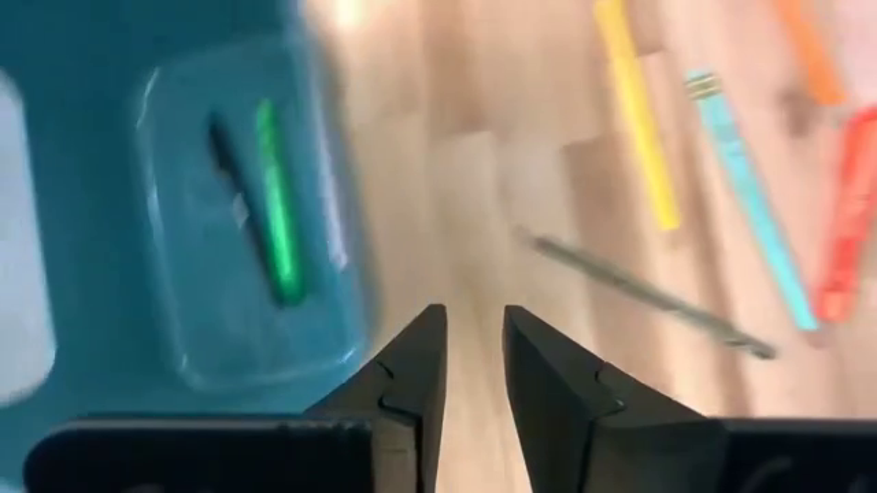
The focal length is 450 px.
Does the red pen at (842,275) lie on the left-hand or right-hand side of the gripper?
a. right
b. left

a

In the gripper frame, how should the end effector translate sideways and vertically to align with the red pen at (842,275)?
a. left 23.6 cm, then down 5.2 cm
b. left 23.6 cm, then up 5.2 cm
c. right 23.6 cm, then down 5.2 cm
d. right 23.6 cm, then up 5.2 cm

c

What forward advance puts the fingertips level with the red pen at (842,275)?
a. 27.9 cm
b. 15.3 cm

b

